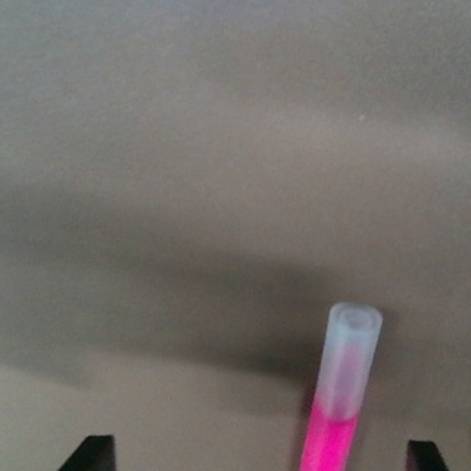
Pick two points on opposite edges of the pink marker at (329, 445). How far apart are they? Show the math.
Physical size ≈ 1.5 cm
Edge pixels: (304, 440), (349, 450)
Size in the image = √((349 - 304)² + (450 - 440)²) = 46 px
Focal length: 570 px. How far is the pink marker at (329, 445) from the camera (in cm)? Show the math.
Distance from the camera = focal length × physical size / size in the image = 570 × 1.5 / 46 = 18.6 cm
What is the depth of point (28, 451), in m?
0.21
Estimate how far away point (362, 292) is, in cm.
16.7
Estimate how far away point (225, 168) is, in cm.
15.0
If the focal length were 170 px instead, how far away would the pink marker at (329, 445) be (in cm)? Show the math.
Distance from the camera = focal length × physical size / size in the image = 170 × 1.5 / 46 = 5.5 cm
